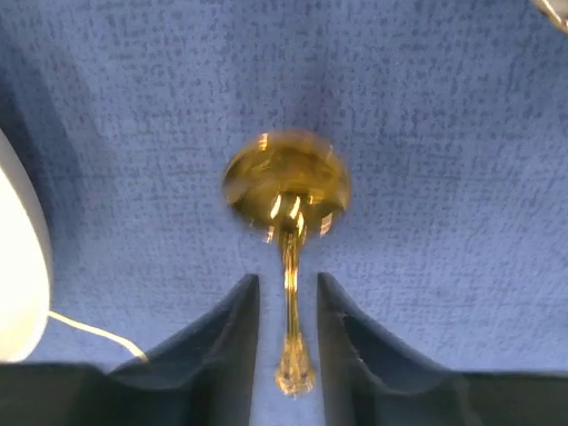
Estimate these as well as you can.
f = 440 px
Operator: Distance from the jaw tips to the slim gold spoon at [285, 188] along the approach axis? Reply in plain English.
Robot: Around 0.8 centimeters to go.
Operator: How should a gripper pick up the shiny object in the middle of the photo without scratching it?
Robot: It should close gently around the thin, straight part, using soft pads to protect the shiny finish.
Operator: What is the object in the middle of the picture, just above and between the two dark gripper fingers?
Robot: It is a spoon that looks like a small ladle.
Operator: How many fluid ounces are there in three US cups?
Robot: There are 24 US fluid ounces in three US cups.
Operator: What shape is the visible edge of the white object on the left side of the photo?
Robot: Its visible edge is smoothly curved.
